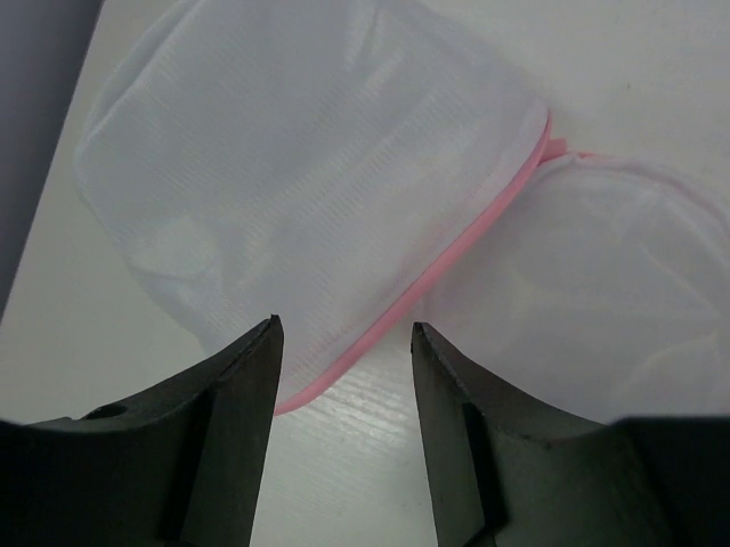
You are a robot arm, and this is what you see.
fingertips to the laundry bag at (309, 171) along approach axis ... 71 millimeters
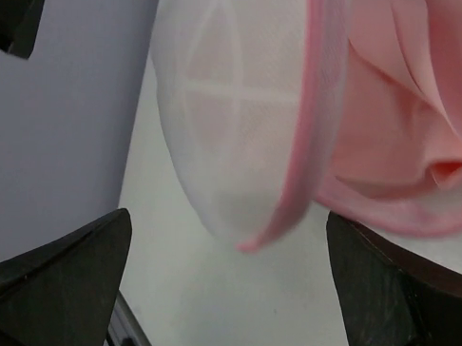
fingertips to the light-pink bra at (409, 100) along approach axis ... 90 millimeters
